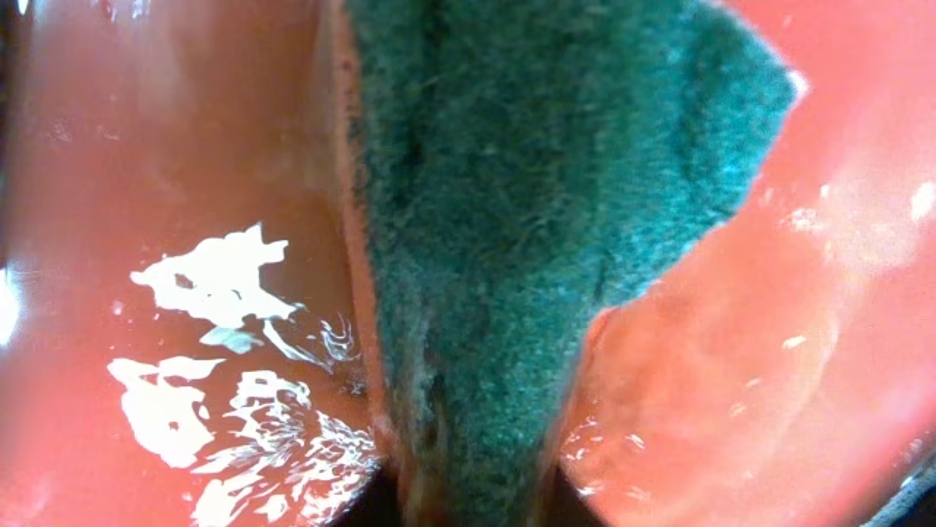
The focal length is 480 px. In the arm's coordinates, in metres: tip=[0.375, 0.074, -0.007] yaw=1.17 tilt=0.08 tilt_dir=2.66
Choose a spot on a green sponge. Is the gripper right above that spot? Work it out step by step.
Green sponge: at (571, 123)
Where the gripper would land: (464, 433)
Error right in the image ~ 0.015 m
Error up in the image ~ 0.060 m
Image right, in the arm's axes = (cos(yaw), sin(yaw)) = (cos(1.17), sin(1.17)) = (0.390, 0.921)
Image up, in the arm's axes = (-sin(yaw), cos(yaw)) = (-0.921, 0.390)
Move = error right * image right + error up * image up = 0.015 * (0.390, 0.921) + 0.060 * (-0.921, 0.390) = (-0.049, 0.037) m
New position = tip + move = (0.375, 0.074) + (-0.049, 0.037) = (0.326, 0.111) m
Distance to move = sqrt((-0.049)**2 + 0.037**2) = 0.061 m
Lined up (within 0.02 m)? 0.061 >= 0.02, so no
